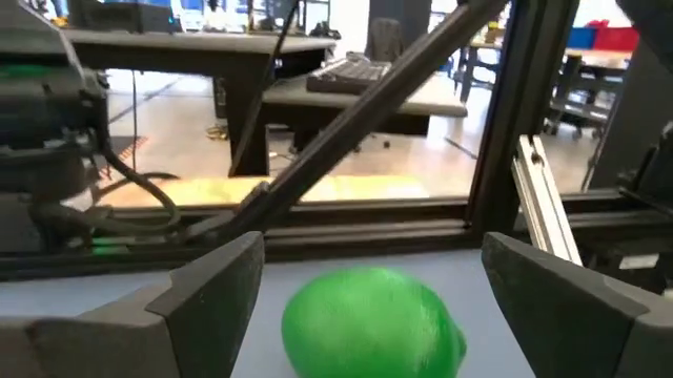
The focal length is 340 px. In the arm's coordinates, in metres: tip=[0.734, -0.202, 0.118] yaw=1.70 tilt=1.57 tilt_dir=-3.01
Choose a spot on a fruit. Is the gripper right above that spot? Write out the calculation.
Fruit: at (374, 321)
Where the gripper would land: (360, 370)
Error right in the picture ≈ 0.006 m
Error up in the picture ≈ 0.014 m
Picture right, in the arm's axes = (cos(yaw), sin(yaw)) = (cos(1.70), sin(1.70)) = (-0.129, 0.992)
Picture up, in the arm's axes = (-sin(yaw), cos(yaw)) = (-0.992, -0.129)
Move = error right * picture right + error up * picture up = 0.006 * (-0.129, 0.992) + 0.014 * (-0.992, -0.129) = (-0.015, 0.004) m
Target = tip + move = (0.734, -0.202) + (-0.015, 0.004) = (0.719, -0.198) m
Distance to move = sqrt((-0.015)^2 + 0.004^2) = 0.016 m
Lined up (within 0.02 m)? 0.016 < 0.02, so yes
